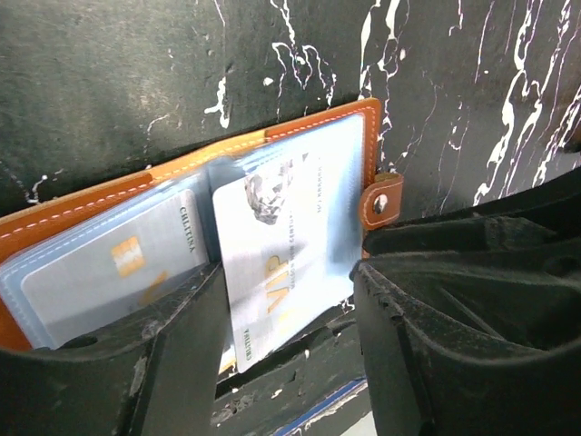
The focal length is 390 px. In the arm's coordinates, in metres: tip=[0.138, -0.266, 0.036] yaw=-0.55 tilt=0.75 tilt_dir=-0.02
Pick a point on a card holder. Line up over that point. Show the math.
Card holder: pixel (54, 216)
Spot straight below the gripper: (276, 258)
Gap right in the image: about -0.067 m
Gap up in the image: about 0.039 m
Image right, in the arm's axes = (cos(yaw), sin(yaw)) = (cos(-0.55), sin(-0.55)) = (0.853, -0.523)
Image up, in the arm's axes = (-sin(yaw), cos(yaw)) = (0.523, 0.853)
Move = gap right * image right + gap up * image up = -0.067 * (0.853, -0.523) + 0.039 * (0.523, 0.853) = (-0.037, 0.068) m
Target = tip + move = (0.138, -0.266) + (-0.037, 0.068) = (0.101, -0.198) m
Length of the move = sqrt((-0.037)^2 + 0.068^2) = 0.077 m
Lined up to begin with (within 0.02 m)? 0.077 >= 0.02, so no
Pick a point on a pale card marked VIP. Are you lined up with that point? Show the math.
Pale card marked VIP: pixel (280, 218)
Spot straight below the gripper: (276, 258)
Gap right in the image: about 0.002 m
Gap up in the image: about 0.018 m
Image right, in the arm's axes = (cos(yaw), sin(yaw)) = (cos(-0.55), sin(-0.55)) = (0.853, -0.523)
Image up, in the arm's axes = (-sin(yaw), cos(yaw)) = (0.523, 0.853)
Move = gap right * image right + gap up * image up = 0.002 * (0.853, -0.523) + 0.018 * (0.523, 0.853) = (0.011, 0.014) m
Target = tip + move = (0.138, -0.266) + (0.011, 0.014) = (0.149, -0.252) m
Length of the move = sqrt(0.011^2 + 0.014^2) = 0.018 m
Lined up (within 0.02 m)? 0.018 < 0.02, so yes
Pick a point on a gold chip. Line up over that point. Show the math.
Gold chip: pixel (129, 255)
Spot straight below the gripper: (276, 258)
Gap right in the image: about -0.051 m
Gap up in the image: about 0.022 m
Image right, in the arm's axes = (cos(yaw), sin(yaw)) = (cos(-0.55), sin(-0.55)) = (0.853, -0.523)
Image up, in the arm's axes = (-sin(yaw), cos(yaw)) = (0.523, 0.853)
Move = gap right * image right + gap up * image up = -0.051 * (0.853, -0.523) + 0.022 * (0.523, 0.853) = (-0.032, 0.045) m
Target = tip + move = (0.138, -0.266) + (-0.032, 0.045) = (0.106, -0.221) m
Length of the move = sqrt((-0.032)^2 + 0.045^2) = 0.055 m
Lined up to begin with (within 0.02 m)? 0.055 >= 0.02, so no
